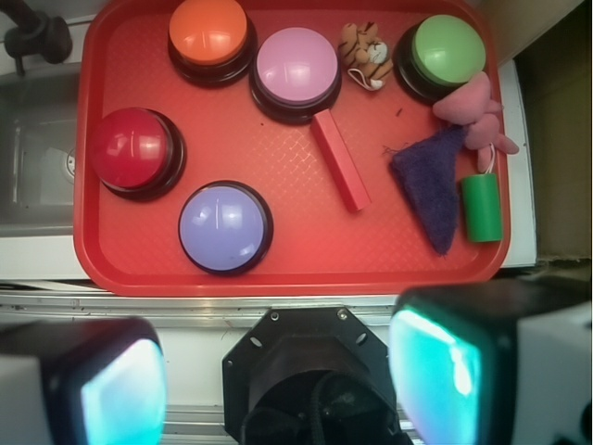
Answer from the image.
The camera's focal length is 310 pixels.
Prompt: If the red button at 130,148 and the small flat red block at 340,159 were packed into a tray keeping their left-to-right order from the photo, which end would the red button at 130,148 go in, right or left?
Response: Left.

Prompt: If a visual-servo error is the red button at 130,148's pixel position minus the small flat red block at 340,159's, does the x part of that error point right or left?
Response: Left.

